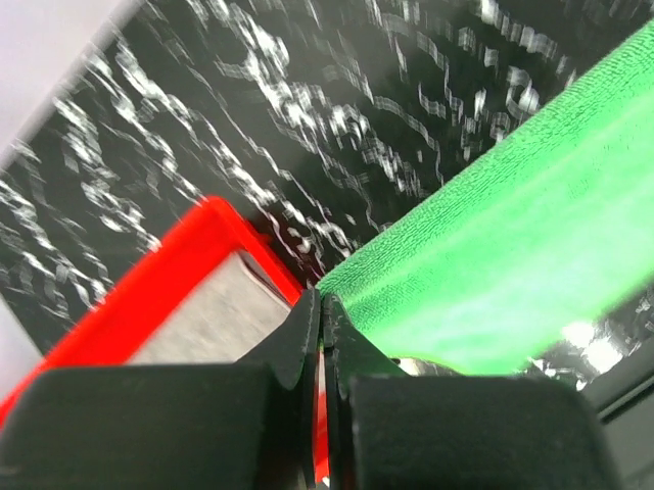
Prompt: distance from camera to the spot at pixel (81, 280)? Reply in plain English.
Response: I'd say 0.546 m.

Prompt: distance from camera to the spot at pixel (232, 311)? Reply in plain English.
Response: I'd say 0.464 m.

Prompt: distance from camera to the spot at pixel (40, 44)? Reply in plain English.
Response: I'd say 0.487 m.

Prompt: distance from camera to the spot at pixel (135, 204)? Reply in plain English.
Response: I'd say 0.523 m.

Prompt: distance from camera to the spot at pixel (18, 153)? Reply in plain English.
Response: I'd say 0.567 m.

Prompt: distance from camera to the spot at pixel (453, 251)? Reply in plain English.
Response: I'd say 0.150 m.

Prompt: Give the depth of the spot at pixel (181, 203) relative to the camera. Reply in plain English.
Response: 0.507 m or so.

